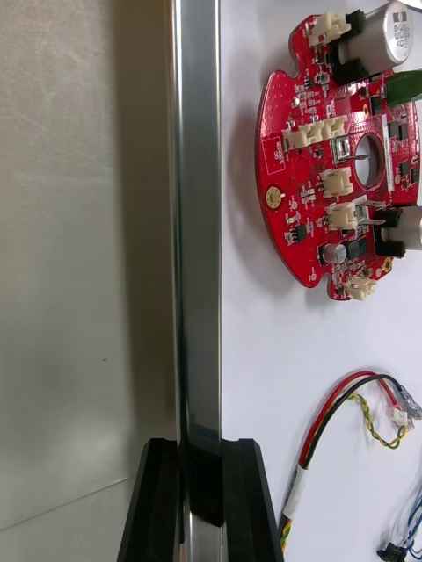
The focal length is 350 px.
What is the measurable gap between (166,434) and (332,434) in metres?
0.086

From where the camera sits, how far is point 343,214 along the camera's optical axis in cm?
11.7

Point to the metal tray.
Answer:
(196, 219)

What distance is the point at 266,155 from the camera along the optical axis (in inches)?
4.15

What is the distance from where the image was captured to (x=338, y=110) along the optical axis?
116 millimetres

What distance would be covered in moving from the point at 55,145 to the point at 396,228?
11.7 centimetres

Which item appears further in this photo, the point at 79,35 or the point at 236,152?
the point at 236,152

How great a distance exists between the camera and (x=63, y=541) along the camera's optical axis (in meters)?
0.109

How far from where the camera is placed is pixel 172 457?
91 mm

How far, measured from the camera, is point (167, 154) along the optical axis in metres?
0.101

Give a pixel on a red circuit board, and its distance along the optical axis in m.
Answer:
[309, 176], 0.114 m

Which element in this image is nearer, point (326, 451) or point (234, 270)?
point (234, 270)

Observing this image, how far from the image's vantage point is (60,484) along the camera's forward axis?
0.105 metres

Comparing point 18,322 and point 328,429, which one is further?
point 328,429

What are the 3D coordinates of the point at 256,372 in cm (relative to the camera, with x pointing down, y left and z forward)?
(3.5, -2.0, 13.1)

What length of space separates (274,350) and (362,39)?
106 millimetres

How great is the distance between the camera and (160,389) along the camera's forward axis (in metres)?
0.114

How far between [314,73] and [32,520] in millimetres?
162

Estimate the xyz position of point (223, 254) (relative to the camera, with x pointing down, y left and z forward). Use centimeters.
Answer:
(-0.9, -0.7, 11.5)
